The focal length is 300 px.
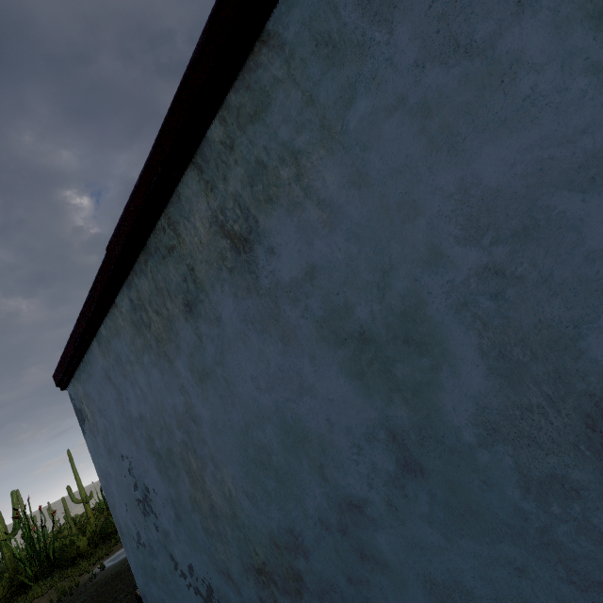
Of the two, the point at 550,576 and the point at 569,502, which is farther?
the point at 550,576

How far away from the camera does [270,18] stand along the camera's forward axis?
1.37 metres

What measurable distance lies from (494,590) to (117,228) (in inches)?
120

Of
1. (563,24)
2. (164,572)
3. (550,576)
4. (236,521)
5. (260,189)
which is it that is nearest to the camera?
(563,24)

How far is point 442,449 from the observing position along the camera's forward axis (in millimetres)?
1205

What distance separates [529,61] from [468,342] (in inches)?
34.4

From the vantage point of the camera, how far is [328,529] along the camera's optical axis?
1648 mm

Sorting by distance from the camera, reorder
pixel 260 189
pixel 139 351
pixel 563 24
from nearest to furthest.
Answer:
pixel 563 24 < pixel 260 189 < pixel 139 351

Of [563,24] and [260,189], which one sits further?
[260,189]

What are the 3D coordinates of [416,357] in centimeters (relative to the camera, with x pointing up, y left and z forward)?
(-22, -46, 121)

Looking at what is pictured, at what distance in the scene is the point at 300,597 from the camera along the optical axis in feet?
6.18

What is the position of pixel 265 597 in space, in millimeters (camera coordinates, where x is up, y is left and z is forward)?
(-2079, 254, 2115)

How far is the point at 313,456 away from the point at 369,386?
1.92 ft

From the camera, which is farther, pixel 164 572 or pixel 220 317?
pixel 164 572

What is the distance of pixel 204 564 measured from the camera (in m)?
2.59

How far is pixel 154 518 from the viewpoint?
10.2ft

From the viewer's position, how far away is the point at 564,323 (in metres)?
0.92

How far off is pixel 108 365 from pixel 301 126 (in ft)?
10.2

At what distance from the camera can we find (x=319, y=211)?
1.37 metres

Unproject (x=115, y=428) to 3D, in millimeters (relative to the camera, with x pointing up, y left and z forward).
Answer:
(-1419, 2084, 3377)

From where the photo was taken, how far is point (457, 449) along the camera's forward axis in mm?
1170

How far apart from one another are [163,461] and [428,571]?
7.67ft

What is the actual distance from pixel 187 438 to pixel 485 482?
2.11 metres
